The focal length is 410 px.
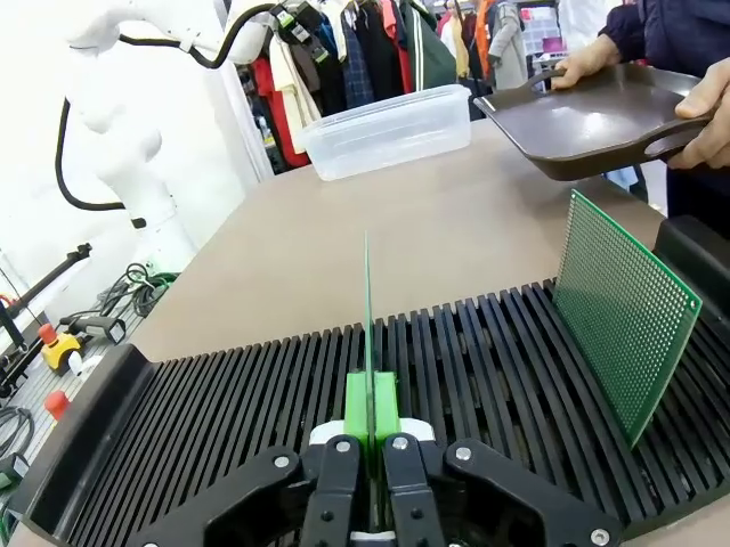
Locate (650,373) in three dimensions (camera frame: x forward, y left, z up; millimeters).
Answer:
(137, -116, -37)

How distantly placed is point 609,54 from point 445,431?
0.587 meters

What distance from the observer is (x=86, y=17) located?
593mm

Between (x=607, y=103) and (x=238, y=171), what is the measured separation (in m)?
1.786

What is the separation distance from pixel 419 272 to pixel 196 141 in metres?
1.825

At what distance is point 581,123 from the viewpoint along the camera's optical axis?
42.0 centimetres

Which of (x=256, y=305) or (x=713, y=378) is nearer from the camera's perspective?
(x=713, y=378)

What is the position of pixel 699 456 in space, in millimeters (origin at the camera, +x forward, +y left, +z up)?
(123, -143, -74)

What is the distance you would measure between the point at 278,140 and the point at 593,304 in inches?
80.62

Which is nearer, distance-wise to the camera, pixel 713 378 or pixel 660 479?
pixel 660 479

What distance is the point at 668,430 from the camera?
140mm

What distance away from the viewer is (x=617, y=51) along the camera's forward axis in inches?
18.00

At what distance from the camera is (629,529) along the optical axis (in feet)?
0.382

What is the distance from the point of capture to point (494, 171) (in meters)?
0.555

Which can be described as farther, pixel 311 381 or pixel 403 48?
pixel 403 48

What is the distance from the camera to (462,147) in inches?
28.15

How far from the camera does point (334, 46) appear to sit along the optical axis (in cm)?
168.4
